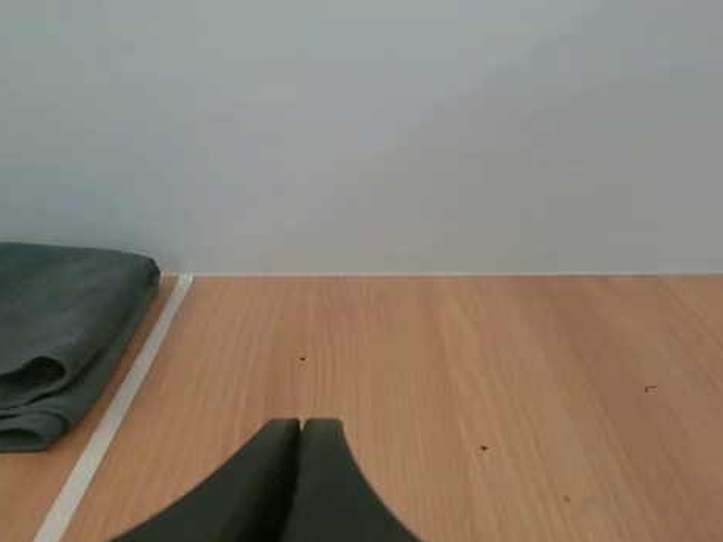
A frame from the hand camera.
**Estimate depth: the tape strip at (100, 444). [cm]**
32 cm

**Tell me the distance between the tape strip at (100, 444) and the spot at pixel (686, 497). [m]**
0.30 m

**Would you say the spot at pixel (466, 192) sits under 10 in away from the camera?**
No

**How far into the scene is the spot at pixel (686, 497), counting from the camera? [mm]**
288 mm

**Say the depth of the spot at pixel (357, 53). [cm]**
41 cm

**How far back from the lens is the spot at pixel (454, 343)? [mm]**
406 mm

